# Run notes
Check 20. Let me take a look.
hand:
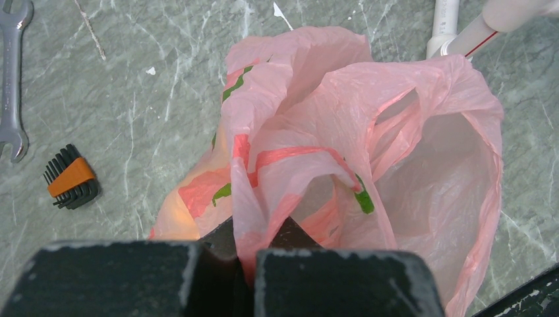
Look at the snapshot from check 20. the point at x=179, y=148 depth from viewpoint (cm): 34
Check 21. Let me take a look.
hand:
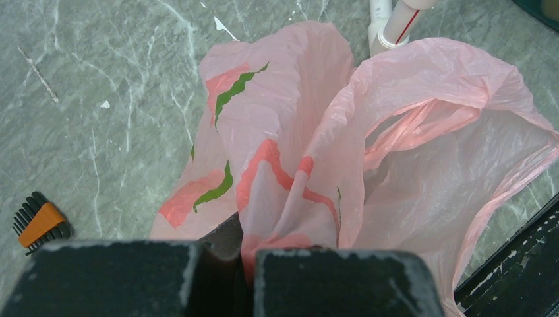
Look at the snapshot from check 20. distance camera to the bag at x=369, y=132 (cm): 14
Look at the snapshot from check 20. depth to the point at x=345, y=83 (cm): 15
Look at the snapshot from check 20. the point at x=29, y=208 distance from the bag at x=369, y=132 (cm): 41
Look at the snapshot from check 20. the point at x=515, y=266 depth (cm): 31
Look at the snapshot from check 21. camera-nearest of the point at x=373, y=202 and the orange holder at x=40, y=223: point at x=373, y=202
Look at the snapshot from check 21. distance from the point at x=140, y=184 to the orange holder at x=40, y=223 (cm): 12
